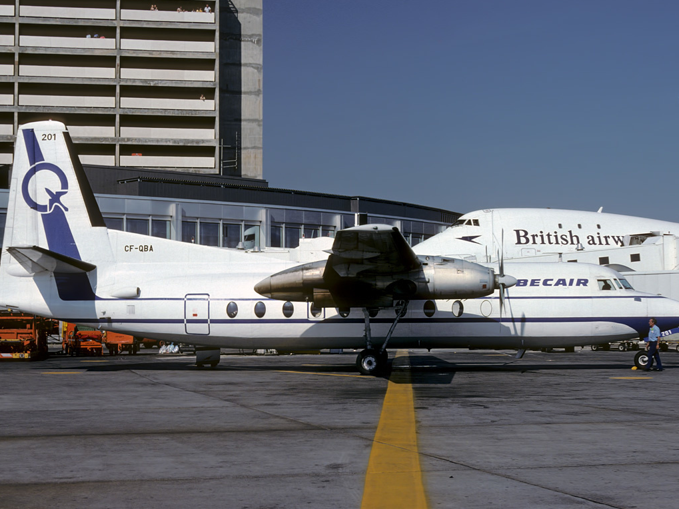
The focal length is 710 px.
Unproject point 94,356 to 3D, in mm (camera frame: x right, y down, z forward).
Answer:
(-12499, 5214, 36018)

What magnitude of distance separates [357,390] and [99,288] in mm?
9696

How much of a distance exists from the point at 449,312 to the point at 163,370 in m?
10.1

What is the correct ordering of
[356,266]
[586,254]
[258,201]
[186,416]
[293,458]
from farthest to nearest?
[258,201], [586,254], [356,266], [186,416], [293,458]

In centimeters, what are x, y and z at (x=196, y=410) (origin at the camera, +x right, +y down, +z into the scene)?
(-281, 308, 1392)

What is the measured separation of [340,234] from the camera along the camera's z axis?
60.2 feet

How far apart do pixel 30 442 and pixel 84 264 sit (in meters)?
12.8

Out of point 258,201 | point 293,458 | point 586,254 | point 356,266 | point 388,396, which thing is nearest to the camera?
point 293,458

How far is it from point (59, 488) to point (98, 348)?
31259mm

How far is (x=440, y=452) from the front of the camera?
31.0ft

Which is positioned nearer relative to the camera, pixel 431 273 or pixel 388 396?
pixel 388 396

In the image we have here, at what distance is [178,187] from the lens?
5591 cm

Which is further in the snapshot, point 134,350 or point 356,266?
point 134,350

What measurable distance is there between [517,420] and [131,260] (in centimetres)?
1507

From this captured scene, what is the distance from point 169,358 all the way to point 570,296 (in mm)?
18736

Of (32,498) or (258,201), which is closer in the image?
(32,498)

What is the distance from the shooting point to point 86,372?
77.1ft

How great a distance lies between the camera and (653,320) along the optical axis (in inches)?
896

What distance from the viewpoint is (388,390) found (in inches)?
680

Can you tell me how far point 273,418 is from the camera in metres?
12.8

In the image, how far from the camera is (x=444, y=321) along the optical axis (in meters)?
22.7

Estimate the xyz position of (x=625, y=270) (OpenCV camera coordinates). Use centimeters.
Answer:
(1551, 85, 3835)

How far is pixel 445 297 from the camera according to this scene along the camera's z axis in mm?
21125
